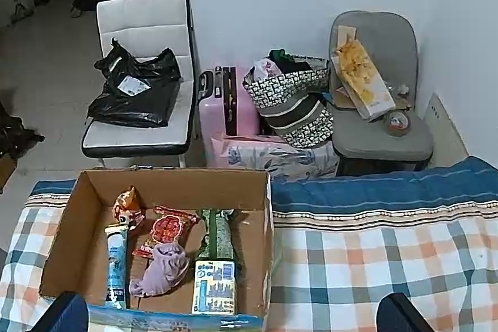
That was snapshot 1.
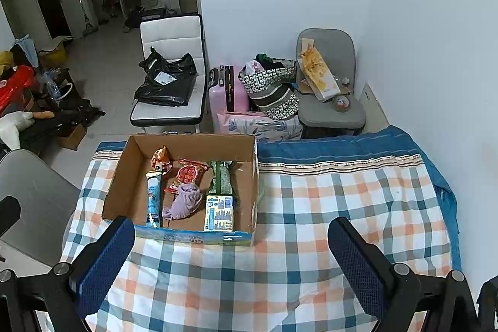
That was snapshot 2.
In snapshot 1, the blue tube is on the left.
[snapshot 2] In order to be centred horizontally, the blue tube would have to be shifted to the right.
